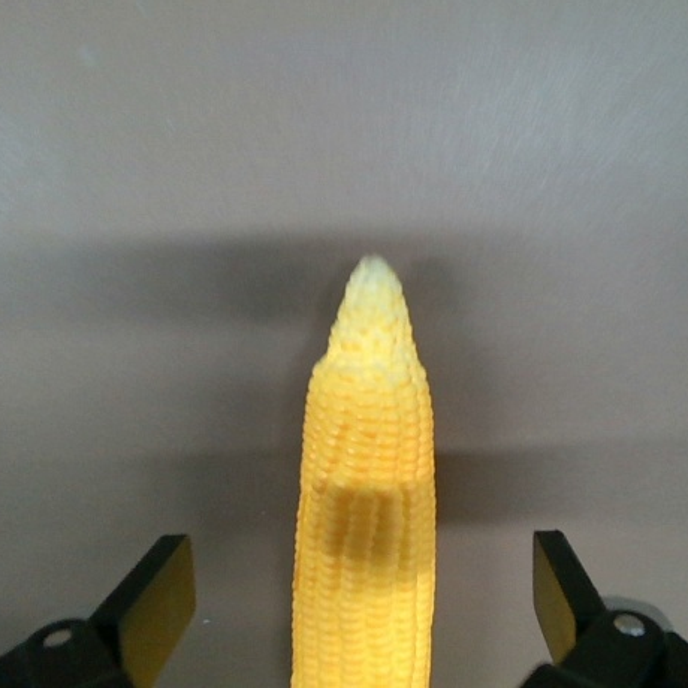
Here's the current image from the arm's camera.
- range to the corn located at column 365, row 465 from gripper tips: 2.3cm
